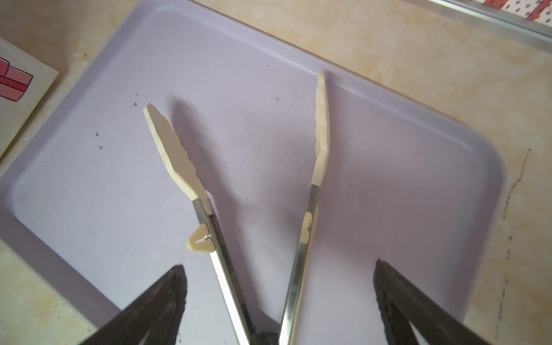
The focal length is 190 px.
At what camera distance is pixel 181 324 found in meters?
0.151

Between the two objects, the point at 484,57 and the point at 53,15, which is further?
the point at 53,15

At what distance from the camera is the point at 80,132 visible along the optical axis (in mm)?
194

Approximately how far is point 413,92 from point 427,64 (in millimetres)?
35

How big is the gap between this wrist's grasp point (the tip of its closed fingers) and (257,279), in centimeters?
6.9

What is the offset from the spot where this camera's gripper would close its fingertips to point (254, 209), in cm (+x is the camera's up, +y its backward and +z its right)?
(1.9, -7.1, -2.1)

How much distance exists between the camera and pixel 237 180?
172mm

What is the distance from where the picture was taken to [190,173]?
171mm

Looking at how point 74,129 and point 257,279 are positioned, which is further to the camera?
point 74,129

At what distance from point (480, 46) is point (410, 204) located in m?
0.173

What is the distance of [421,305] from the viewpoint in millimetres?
67

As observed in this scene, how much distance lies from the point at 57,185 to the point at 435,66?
380mm

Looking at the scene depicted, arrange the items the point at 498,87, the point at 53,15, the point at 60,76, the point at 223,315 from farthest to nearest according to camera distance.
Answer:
1. the point at 53,15
2. the point at 60,76
3. the point at 498,87
4. the point at 223,315

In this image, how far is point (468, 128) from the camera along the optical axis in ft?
0.548

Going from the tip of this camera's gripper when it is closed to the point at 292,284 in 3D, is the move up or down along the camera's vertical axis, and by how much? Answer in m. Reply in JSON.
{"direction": "down", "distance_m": 0.034}

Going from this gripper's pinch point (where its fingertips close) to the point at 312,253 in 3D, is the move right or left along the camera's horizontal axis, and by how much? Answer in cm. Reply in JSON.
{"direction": "right", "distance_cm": 2.8}

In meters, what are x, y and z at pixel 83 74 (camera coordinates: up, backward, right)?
(0.093, -0.203, -0.206)

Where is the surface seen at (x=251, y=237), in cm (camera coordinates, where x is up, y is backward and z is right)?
(-5.2, -16.2, -2.2)

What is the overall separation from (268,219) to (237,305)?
6.5 centimetres

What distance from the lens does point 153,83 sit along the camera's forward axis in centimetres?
20.1

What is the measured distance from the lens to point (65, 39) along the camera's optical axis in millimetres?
227

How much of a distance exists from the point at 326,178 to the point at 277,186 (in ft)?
0.142

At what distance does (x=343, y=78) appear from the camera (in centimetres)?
18.6

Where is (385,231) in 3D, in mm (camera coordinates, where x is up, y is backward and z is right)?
(-46, -156, 87)

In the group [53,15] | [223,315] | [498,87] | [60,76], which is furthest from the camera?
[53,15]

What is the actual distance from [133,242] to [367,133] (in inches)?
8.82

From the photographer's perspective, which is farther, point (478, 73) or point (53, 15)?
point (53, 15)
